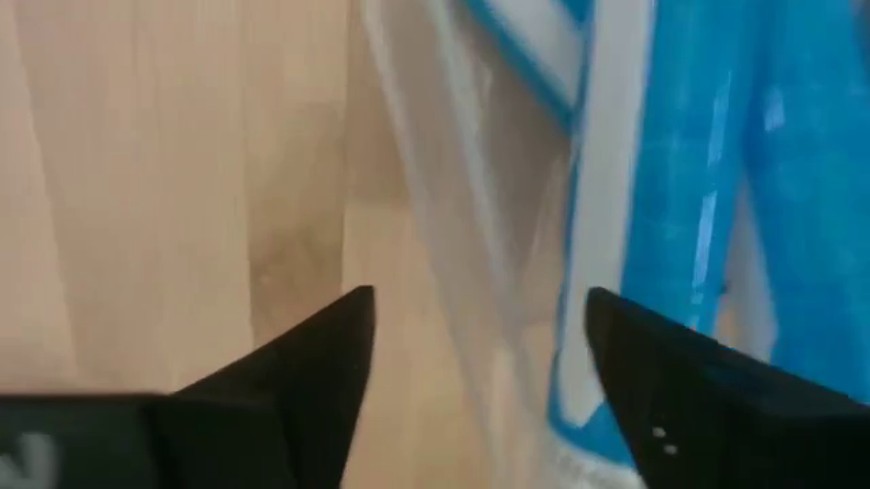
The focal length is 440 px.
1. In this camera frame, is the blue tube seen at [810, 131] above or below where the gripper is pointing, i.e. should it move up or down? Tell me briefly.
Move the hand up.
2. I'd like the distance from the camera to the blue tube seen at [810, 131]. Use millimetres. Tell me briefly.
Roughly 131 mm from the viewpoint.
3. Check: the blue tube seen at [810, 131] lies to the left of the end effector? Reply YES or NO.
NO
